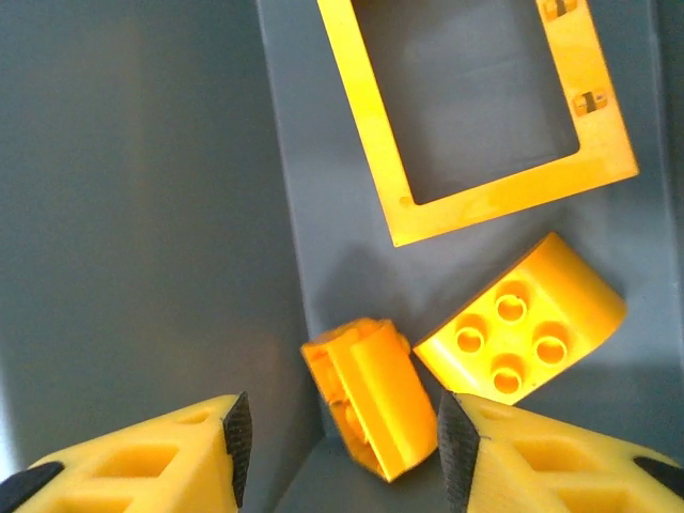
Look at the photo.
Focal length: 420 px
[INFO] gripper move toward the yellow square brick seen at column 518, row 321: Right: 53 mm, up: 0 mm and forward: 36 mm.
